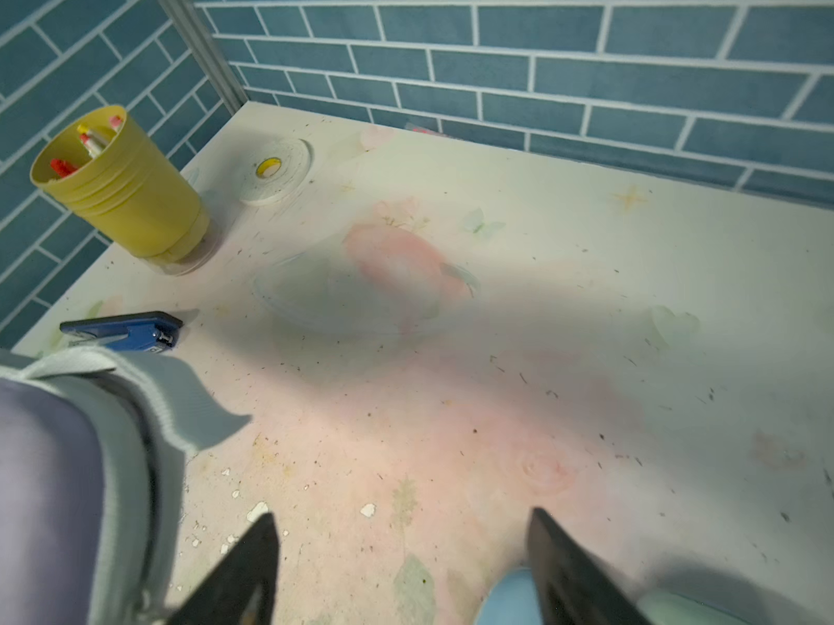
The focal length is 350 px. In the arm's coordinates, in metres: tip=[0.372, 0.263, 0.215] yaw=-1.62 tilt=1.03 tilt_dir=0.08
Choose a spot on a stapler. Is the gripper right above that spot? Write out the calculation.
Stapler: at (144, 330)
Going straight down, the gripper lands at: (455, 545)
Error right in the image ≈ -0.341 m
Error up in the image ≈ 0.199 m
Image right, in the arm's axes = (cos(yaw), sin(yaw)) = (cos(-1.62), sin(-1.62)) = (-0.049, -0.999)
Image up, in the arm's axes = (-sin(yaw), cos(yaw)) = (0.999, -0.049)
Move = error right × image right + error up × image up = -0.341 × (-0.049, -0.999) + 0.199 × (0.999, -0.049) = (0.216, 0.331) m
Target = tip + move = (0.372, 0.263) + (0.216, 0.331) = (0.588, 0.594) m
Length of the move = √(0.216² + 0.331²) = 0.395 m
Lined up (within 0.02 m)? 0.395 ≥ 0.02, so no
